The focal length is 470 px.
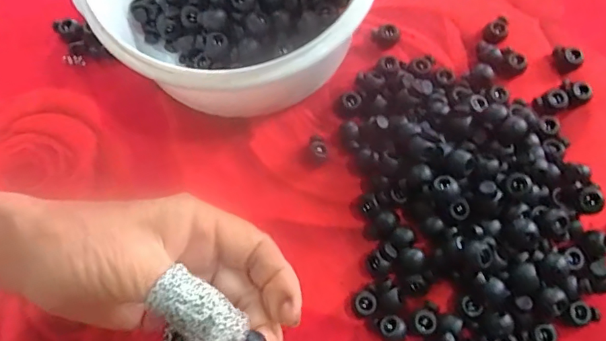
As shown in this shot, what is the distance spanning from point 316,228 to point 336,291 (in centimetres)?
3.9

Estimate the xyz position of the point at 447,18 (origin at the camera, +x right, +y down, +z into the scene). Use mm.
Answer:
(98, -103, 318)

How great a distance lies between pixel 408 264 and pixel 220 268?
104 mm

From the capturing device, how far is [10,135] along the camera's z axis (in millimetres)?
304

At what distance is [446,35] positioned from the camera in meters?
0.316

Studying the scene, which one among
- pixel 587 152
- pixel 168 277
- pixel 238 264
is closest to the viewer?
pixel 168 277

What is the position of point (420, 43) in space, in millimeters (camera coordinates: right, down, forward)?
(79, -85, 315)

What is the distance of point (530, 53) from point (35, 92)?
329 millimetres

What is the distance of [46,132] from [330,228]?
194mm

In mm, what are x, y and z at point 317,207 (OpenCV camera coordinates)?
(9, 23, 288)

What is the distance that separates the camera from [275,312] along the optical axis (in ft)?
0.710

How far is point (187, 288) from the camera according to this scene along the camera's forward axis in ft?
0.651

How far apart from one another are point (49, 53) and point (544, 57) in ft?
1.087

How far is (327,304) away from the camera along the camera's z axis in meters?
0.270

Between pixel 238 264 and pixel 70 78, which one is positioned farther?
pixel 70 78

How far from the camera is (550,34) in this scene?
310mm

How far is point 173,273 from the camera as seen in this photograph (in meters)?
0.199

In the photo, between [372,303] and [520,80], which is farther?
[520,80]

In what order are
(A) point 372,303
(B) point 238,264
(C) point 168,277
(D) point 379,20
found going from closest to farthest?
(C) point 168,277
(B) point 238,264
(A) point 372,303
(D) point 379,20

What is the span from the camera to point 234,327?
0.195 meters

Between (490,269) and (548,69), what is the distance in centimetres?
14.7

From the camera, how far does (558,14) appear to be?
1.030ft

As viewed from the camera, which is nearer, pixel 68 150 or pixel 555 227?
pixel 555 227
